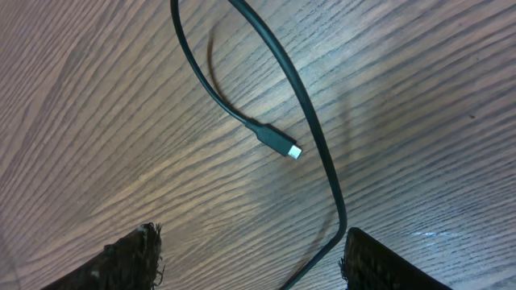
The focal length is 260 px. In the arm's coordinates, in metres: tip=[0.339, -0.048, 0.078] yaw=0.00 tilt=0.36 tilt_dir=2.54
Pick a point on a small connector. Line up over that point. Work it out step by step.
Small connector: at (271, 136)
Going straight down, the gripper lands at: (295, 168)
Error right in the picture ≈ -0.017 m
Error up in the picture ≈ 0.021 m
Picture right, in the arm's axes = (cos(yaw), sin(yaw)) = (cos(0.00), sin(0.00)) = (1.000, 0.000)
Picture up, in the arm's axes = (-sin(yaw), cos(yaw)) = (0.000, 1.000)
Move = error right × picture right + error up × picture up = -0.017 × (1.000, 0.000) + 0.021 × (0.000, 1.000) = (-0.017, 0.021) m
New position = tip + move = (0.339, -0.048) + (-0.017, 0.021) = (0.322, -0.027) m
Distance to move = √((-0.017)² + 0.021²) = 0.027 m
Lined up before the move (within 0.02 m)? 0.027 ≥ 0.02, so no
